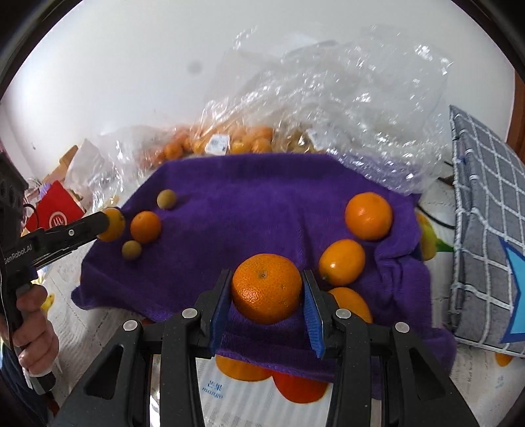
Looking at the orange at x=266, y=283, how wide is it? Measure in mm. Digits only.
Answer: 38
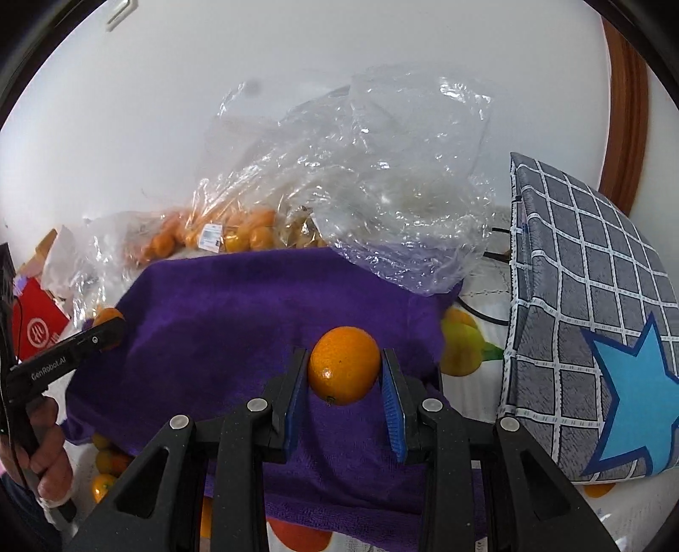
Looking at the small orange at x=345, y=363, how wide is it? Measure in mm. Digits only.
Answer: 30
